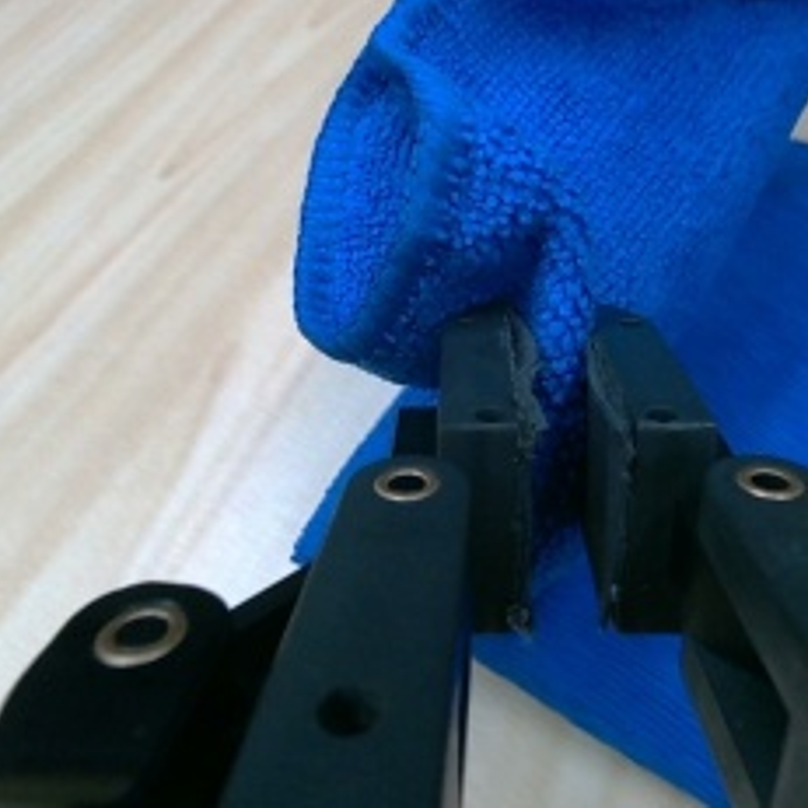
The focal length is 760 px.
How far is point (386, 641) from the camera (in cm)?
5.6
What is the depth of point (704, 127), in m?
0.112
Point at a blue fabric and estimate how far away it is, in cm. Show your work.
Pixel: (568, 99)
Opposite edges: (368, 50), (734, 233)
Apparent span = √((734 − 368)² + (233 − 50)²) = 409 px
True span ≈ 6.0 cm
Distance from the camera = focal length × true span ÷ apparent span = 760 × 6.0 ÷ 409 = 11.1 cm
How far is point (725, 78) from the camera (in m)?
0.113
